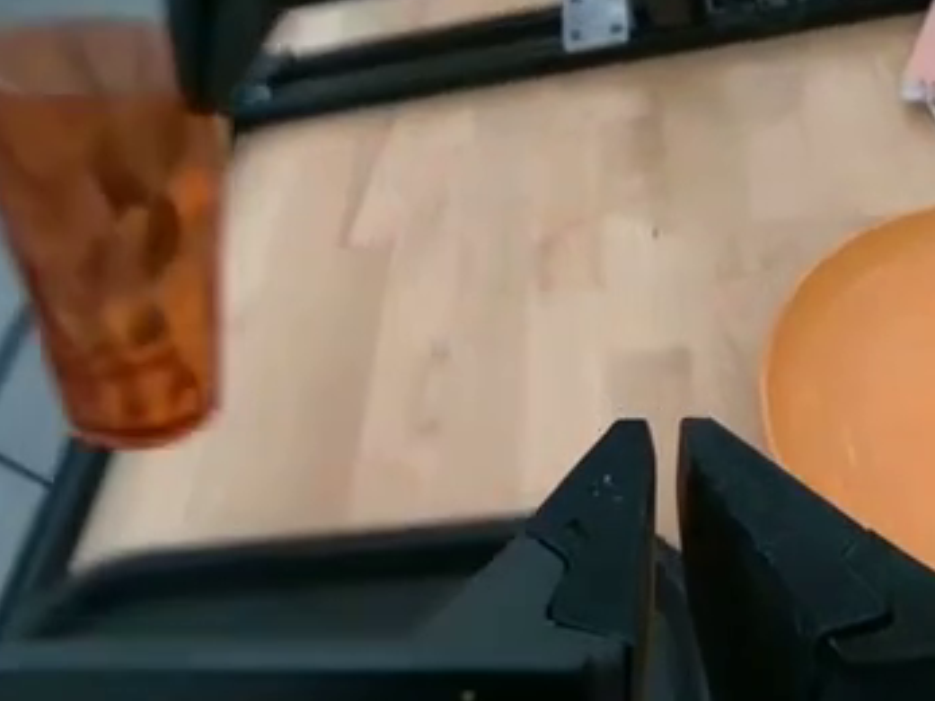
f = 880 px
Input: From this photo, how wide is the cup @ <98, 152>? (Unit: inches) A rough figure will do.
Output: 3
